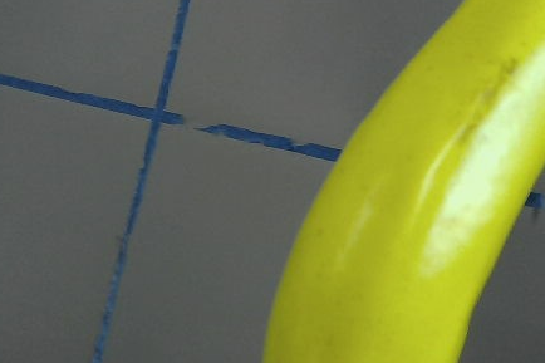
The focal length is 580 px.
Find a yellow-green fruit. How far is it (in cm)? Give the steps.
Location: (407, 225)
Opposite edges: (350, 140), (515, 218)
Span in pixels = √((515 − 350)² + (218 − 140)²) = 183 px
Actual span ≈ 4.0 cm
Depth = focal length × actual span ÷ span in pixels = 580 × 4.0 ÷ 183 = 12.7 cm
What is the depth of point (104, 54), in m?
0.532
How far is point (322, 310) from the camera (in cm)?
12.0
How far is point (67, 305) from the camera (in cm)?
50.3
